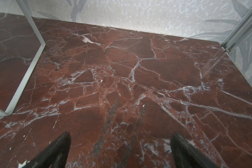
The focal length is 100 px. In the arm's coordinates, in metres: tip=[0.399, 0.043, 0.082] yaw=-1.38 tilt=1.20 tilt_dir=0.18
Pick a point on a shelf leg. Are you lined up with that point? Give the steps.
Shelf leg: pixel (25, 79)
Going straight down, the gripper lands at: (116, 151)
Gap right in the picture ≈ -0.198 m
Gap up in the picture ≈ 0.121 m
Picture right, in the arm's axes = (cos(yaw), sin(yaw)) = (cos(-1.38), sin(-1.38)) = (0.190, -0.982)
Picture up, in the arm's axes = (-sin(yaw), cos(yaw)) = (0.982, 0.190)
Move = gap right · picture right + gap up · picture up = -0.198 · (0.190, -0.982) + 0.121 · (0.982, 0.190) = (0.081, 0.217) m
Target = tip + move = (0.399, 0.043) + (0.081, 0.217) = (0.480, 0.260) m
Distance to move = √(0.081² + 0.217²) = 0.232 m
Lined up (within 0.02 m)? 0.232 ≥ 0.02, so no
